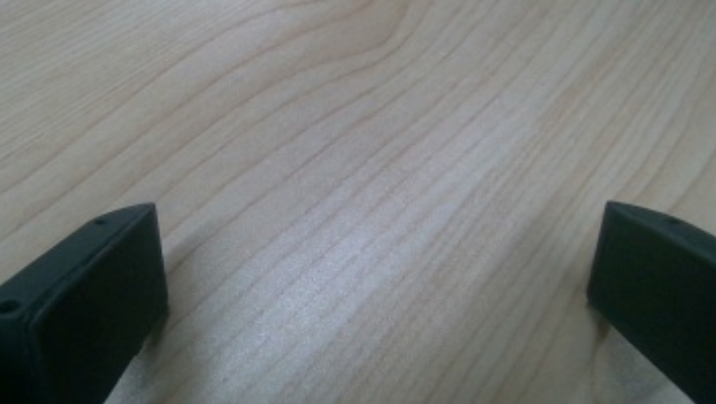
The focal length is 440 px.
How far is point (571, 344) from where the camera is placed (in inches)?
3.74

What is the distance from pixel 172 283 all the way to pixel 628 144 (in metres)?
0.12

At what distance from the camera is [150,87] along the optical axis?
0.12m

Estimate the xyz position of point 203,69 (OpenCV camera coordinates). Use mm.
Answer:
(-44, -38, 122)

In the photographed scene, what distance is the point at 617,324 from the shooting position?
3.40 inches

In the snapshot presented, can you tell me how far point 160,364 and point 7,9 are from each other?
0.405ft

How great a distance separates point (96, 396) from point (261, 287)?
0.128 ft

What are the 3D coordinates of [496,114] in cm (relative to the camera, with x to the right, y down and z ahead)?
(3.7, -2.4, 12.0)

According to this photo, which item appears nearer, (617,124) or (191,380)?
(191,380)

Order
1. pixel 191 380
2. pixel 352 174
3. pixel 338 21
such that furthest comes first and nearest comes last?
pixel 338 21 > pixel 352 174 > pixel 191 380

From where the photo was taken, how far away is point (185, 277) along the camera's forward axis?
0.10m

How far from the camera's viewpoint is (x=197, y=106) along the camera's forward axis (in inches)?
4.57

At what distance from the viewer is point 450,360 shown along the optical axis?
0.303 feet

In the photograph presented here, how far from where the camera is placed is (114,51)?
123mm

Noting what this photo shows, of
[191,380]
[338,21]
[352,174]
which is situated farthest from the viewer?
[338,21]

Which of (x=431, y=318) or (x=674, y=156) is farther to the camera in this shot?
(x=674, y=156)

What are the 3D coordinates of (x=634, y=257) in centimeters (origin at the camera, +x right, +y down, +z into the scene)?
(4.8, 1.0, 7.9)

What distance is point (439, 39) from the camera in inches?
5.13

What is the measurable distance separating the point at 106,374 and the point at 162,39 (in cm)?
9.9

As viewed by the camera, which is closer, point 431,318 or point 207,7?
point 431,318

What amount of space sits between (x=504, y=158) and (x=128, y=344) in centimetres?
9.3

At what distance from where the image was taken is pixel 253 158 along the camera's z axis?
4.33 inches

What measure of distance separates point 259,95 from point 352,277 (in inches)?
2.22
